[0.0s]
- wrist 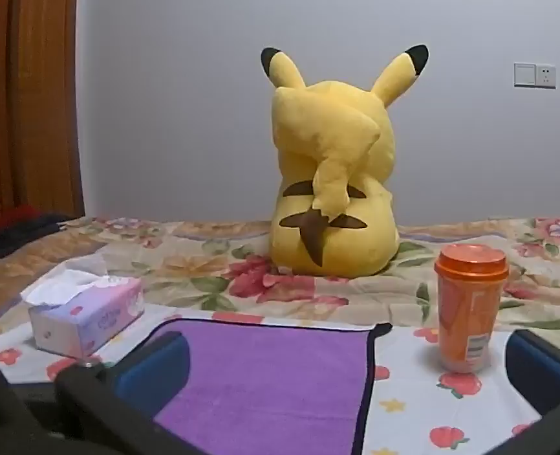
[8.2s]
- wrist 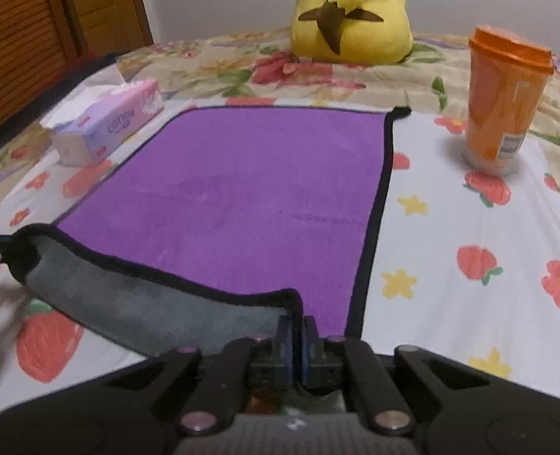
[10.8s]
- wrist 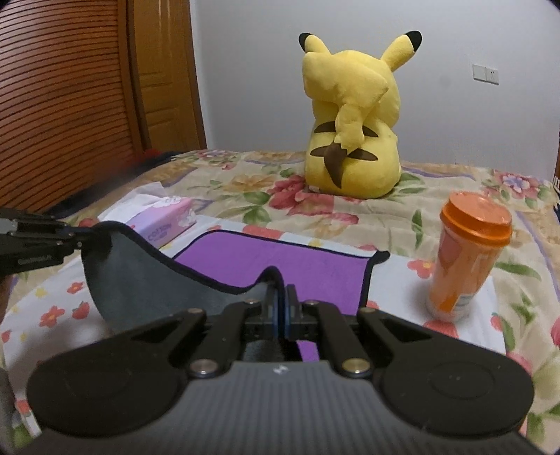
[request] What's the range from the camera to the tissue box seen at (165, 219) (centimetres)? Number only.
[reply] 42
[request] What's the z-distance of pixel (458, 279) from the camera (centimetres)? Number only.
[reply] 21
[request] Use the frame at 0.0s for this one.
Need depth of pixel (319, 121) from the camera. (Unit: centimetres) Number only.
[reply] 80
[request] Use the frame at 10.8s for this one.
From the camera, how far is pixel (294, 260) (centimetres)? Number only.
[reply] 37
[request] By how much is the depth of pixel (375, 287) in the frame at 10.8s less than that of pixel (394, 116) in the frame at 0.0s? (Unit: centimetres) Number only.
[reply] 145
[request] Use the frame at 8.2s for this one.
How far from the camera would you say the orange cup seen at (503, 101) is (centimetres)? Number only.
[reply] 22
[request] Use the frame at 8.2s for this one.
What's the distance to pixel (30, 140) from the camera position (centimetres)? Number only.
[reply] 53
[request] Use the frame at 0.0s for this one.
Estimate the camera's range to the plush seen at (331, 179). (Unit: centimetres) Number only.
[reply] 81
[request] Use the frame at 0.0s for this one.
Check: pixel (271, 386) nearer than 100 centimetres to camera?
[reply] yes
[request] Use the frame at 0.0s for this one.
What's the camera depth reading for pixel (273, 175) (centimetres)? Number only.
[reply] 194
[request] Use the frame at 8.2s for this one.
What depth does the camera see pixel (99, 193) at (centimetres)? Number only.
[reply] 32
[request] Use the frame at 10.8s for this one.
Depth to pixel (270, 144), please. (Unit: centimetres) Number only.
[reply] 176
